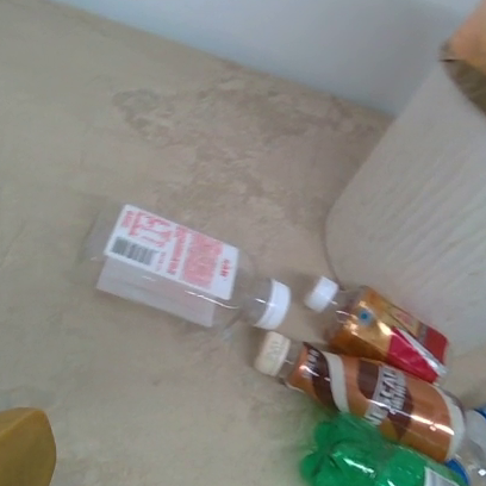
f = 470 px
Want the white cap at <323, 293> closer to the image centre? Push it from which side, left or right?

Right.

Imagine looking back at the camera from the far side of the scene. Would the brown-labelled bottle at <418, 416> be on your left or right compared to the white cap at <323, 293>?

Left.

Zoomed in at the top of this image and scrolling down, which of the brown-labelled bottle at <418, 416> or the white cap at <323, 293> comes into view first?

The white cap.

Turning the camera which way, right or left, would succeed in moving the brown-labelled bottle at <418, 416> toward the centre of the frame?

Right.

